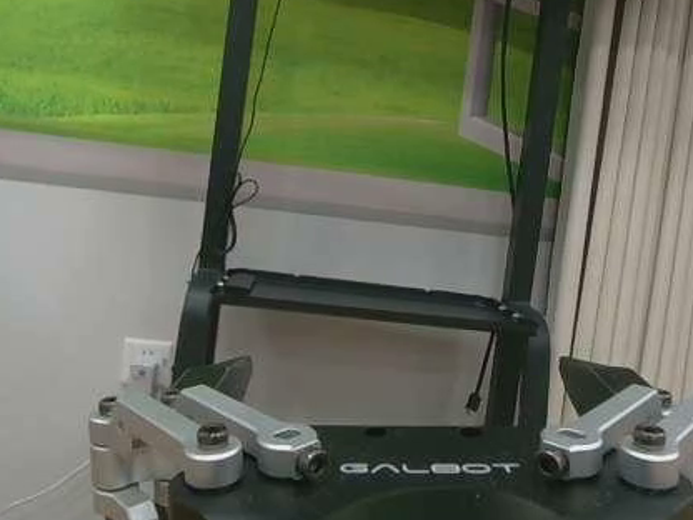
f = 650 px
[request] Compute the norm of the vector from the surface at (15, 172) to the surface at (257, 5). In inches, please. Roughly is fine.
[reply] 20 inches.
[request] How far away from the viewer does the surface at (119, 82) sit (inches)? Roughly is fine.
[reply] 44 inches.
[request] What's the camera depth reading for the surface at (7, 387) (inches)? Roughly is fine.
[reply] 46 inches.
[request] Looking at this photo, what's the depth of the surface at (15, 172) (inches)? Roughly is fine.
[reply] 44 inches.
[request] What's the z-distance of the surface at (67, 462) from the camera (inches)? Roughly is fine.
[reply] 47 inches.
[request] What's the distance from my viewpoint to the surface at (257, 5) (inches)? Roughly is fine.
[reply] 44 inches.
